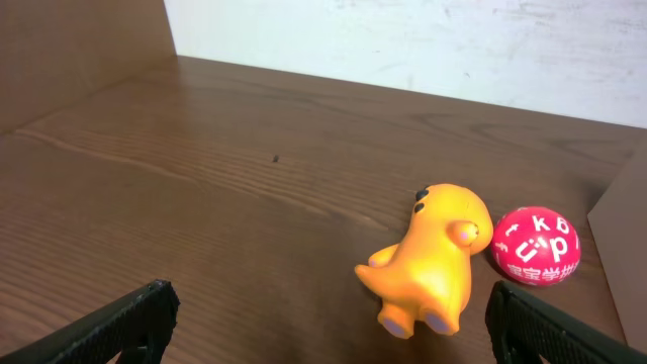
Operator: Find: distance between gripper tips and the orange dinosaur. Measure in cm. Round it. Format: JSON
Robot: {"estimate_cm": 13}
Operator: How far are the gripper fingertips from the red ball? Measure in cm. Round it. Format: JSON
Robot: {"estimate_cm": 22}
